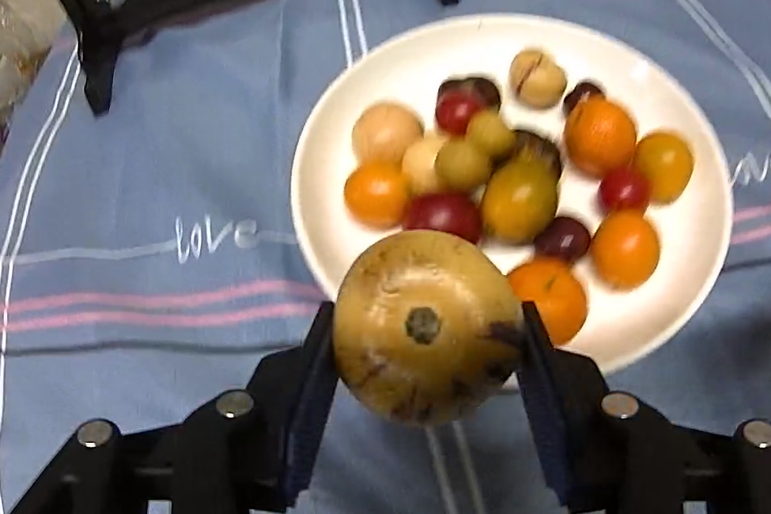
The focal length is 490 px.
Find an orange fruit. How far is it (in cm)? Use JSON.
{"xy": [542, 281], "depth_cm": 21.3}
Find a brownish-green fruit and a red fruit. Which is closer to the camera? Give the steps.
Brownish-green fruit: at (427, 320), depth ≈ 10.0 cm
Red fruit: at (625, 188), depth ≈ 25.0 cm
Compare the depths: 10.0 < 25.0
Closer to the camera: brownish-green fruit
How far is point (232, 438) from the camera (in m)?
0.068
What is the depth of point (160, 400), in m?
0.220
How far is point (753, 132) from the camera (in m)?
0.299
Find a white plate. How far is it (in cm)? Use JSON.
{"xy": [406, 70], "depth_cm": 32.8}
